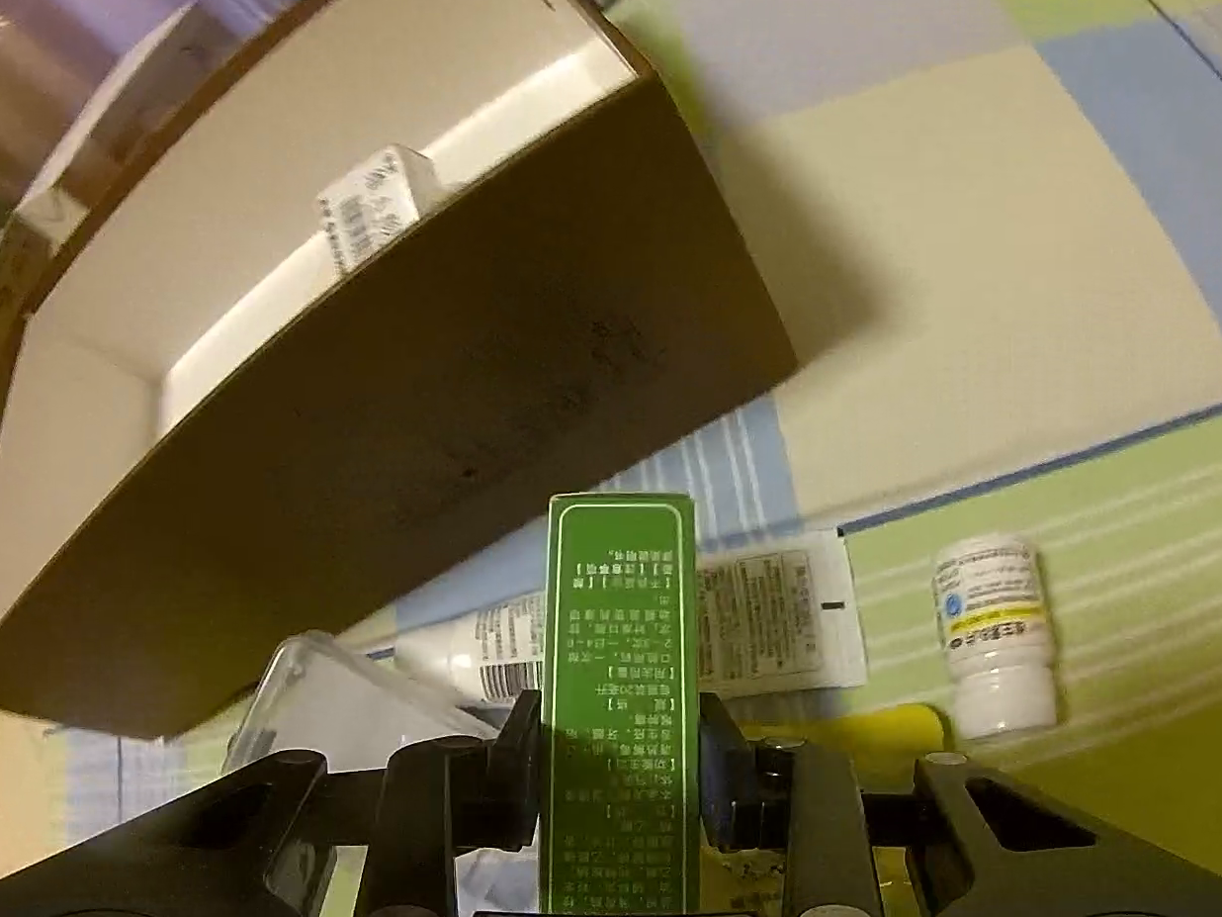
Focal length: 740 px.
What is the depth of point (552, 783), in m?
0.124
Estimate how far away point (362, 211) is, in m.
0.234
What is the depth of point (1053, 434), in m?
0.184
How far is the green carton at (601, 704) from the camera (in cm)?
13.2
